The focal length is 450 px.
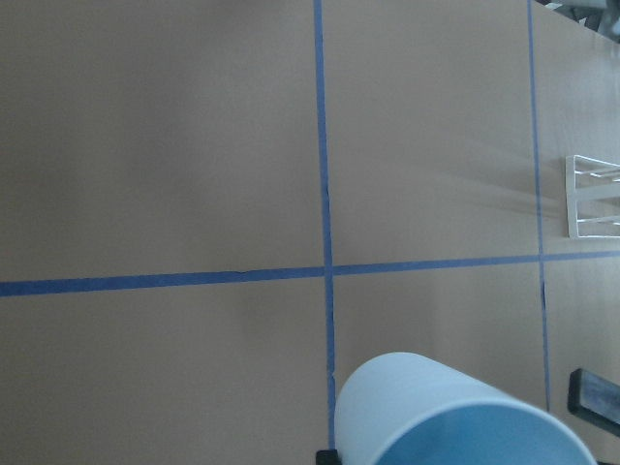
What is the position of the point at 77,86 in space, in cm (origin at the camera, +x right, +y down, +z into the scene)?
(-18.2, -11.6, 35.2)

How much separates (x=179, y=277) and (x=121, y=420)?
0.393 feet

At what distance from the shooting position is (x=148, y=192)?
37.7cm

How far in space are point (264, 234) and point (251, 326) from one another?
88 millimetres

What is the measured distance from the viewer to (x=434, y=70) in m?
0.601

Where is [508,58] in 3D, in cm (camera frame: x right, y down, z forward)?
(31.0, -27.7, 70.5)

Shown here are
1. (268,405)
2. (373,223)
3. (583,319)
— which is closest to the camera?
(268,405)

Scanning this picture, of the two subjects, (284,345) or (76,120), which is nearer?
(76,120)

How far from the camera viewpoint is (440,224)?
0.585 metres

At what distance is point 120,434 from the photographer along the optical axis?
1.149 feet

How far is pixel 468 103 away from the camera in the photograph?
2.096 feet

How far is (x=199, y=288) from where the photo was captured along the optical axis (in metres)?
0.395

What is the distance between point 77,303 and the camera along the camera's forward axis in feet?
1.117

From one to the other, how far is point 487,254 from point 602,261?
14.14 inches

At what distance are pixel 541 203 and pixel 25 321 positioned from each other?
0.713 metres

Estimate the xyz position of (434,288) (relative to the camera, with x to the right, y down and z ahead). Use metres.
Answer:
(0.157, 0.067, 0.570)

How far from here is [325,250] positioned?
477mm

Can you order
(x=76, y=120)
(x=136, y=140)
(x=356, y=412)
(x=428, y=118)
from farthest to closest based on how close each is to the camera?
(x=428, y=118) → (x=136, y=140) → (x=76, y=120) → (x=356, y=412)

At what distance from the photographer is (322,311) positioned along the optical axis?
469mm

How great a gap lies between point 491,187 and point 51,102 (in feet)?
1.829

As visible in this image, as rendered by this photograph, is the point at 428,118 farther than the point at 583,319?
No

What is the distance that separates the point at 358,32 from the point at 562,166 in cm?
47.3

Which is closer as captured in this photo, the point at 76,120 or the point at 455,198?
the point at 76,120
